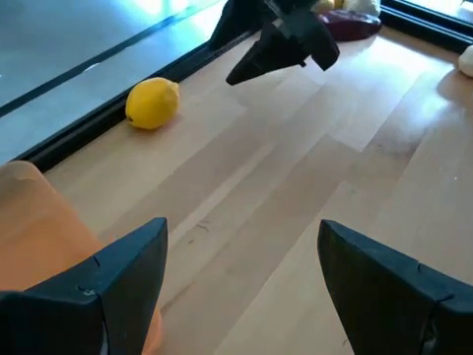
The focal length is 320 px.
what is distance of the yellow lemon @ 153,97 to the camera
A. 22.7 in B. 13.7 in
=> B
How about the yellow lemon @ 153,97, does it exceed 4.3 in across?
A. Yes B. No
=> B
